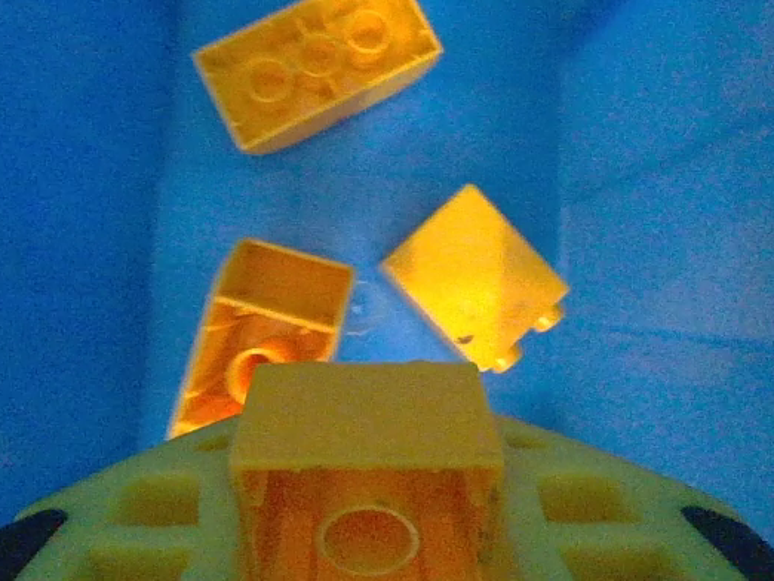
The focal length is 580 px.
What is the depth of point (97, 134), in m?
0.140
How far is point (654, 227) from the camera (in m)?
0.130
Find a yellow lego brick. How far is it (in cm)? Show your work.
Pixel: (310, 65)
Opposite edges: (219, 110), (421, 11)
Span in pixels = sqrt((421 - 219)^2 + (110 - 11)^2) = 225 px
Actual span: about 6.3 cm
Distance from the camera = focal length * actual span / span in pixels = 580 * 6.3 / 225 = 16.2 cm
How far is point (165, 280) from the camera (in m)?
0.176
